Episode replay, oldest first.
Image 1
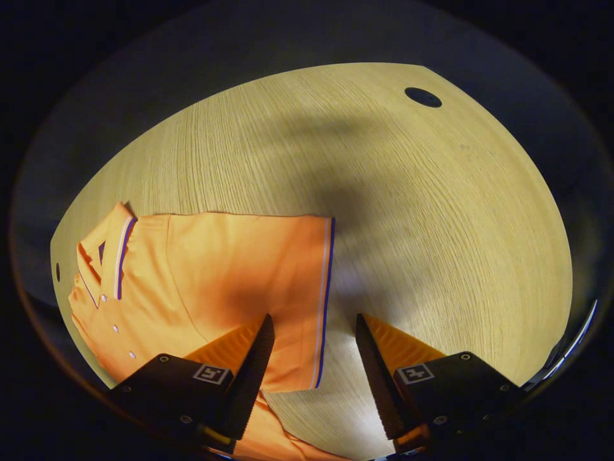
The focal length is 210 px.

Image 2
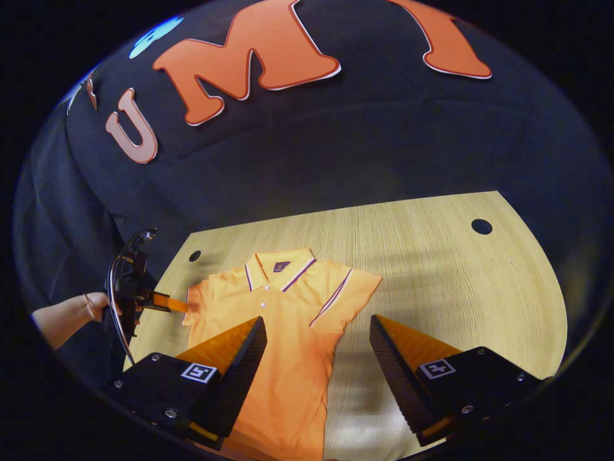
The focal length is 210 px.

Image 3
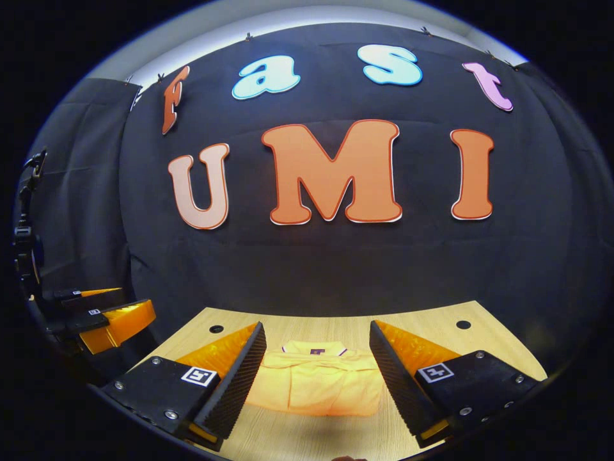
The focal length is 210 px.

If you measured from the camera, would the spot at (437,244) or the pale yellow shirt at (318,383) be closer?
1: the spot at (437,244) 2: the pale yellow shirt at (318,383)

2

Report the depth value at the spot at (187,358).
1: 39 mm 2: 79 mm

2

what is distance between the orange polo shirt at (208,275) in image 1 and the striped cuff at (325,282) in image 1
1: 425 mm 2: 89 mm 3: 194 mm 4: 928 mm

2

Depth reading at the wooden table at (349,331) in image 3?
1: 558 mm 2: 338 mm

1

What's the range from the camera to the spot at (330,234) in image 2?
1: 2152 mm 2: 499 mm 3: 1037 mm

2

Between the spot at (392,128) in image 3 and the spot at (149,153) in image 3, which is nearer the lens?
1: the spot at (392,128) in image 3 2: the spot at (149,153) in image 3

1

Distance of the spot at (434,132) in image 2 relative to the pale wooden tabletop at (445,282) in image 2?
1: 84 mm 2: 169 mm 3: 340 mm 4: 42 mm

3

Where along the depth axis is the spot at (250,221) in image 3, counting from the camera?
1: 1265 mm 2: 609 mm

2

